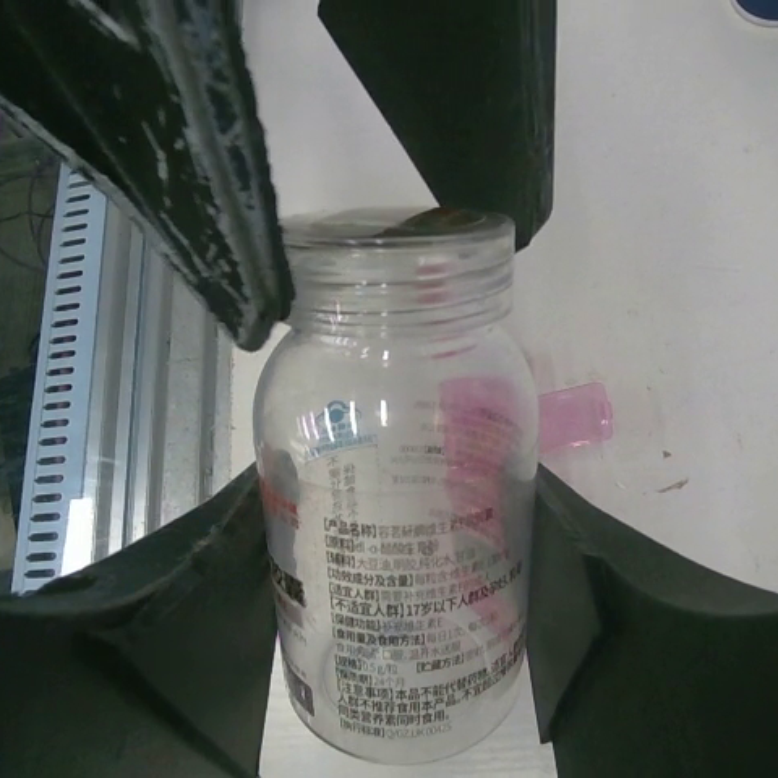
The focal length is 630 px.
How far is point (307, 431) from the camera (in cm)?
9.7
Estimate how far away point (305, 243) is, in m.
0.093
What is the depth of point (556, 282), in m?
0.351
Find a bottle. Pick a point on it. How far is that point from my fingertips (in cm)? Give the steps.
Where the fingertips would meet: at (403, 468), depth ~ 14.9 cm
Bottle: at (397, 396), depth ~ 9.4 cm
Forward = object depth - fingertip depth = 9.4 - 14.9 = -5.5 cm
Right of the fingertips ~ 0.0 cm
Down from the fingertips ~ -1.7 cm
Distance = sqrt(forward**2 + right**2 + down**2) = sqrt((-5.5)**2 + 0.0**2 + (-1.7)**2) = 5.8 cm
